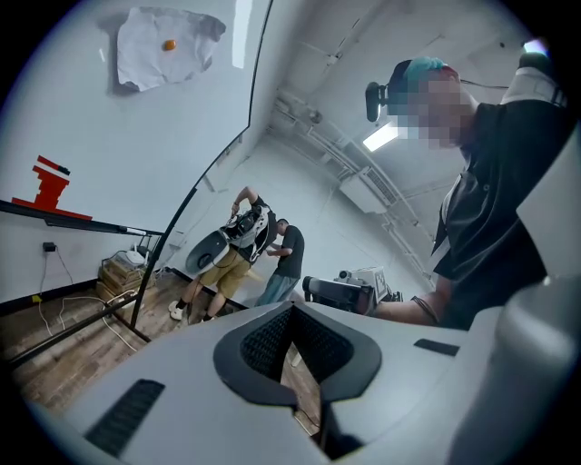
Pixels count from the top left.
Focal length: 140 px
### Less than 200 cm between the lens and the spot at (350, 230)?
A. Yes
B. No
B.

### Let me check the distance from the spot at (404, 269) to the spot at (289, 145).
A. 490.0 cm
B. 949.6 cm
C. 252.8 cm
A.

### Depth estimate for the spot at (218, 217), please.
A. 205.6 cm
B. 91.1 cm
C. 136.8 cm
A.

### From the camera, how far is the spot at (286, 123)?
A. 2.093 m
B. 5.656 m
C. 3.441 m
A.

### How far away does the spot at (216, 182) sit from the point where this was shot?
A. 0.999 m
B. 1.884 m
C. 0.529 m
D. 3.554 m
B.

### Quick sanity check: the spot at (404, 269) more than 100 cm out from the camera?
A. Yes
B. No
A.

